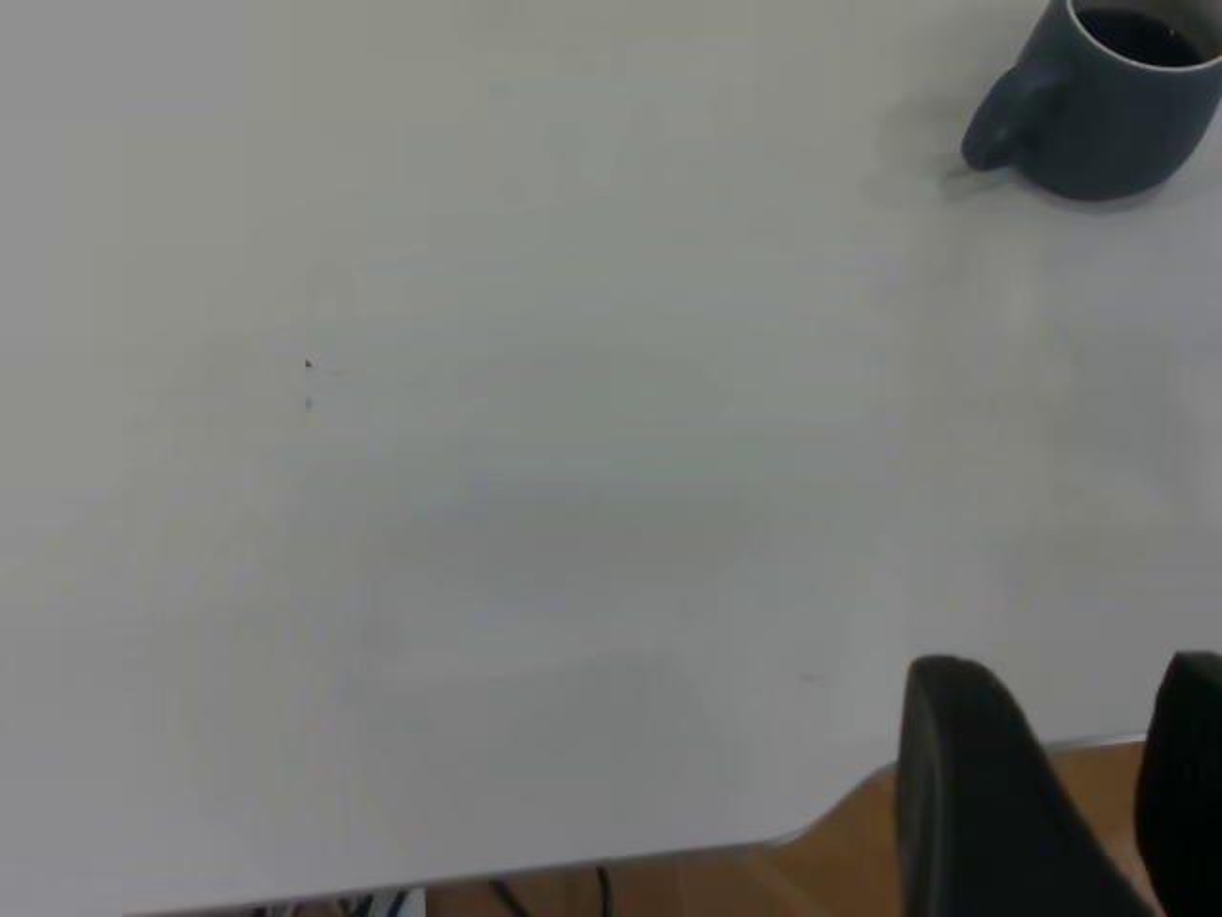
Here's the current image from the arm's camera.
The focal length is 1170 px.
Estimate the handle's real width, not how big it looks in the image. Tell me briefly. 2.7 cm or so.
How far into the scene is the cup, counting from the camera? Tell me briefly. 52.0 cm or so.
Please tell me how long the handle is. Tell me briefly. I'd say 6.0 cm.
